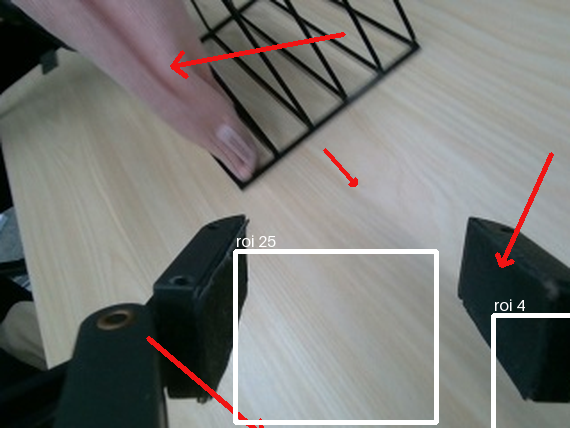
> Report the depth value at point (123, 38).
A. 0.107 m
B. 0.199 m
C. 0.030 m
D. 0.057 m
B
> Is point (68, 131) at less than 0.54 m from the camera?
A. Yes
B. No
A
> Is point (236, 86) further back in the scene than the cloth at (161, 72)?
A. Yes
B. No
A
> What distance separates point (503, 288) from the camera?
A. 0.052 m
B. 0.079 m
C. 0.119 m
B
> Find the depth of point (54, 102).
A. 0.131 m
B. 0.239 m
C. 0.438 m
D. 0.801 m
C
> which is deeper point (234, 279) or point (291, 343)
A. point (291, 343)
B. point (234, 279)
A
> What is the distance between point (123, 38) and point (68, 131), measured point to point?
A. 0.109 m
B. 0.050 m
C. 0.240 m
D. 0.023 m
C
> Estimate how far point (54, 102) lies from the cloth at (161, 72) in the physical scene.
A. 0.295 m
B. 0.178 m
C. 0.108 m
A
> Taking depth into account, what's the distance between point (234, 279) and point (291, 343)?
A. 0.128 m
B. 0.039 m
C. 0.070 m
A
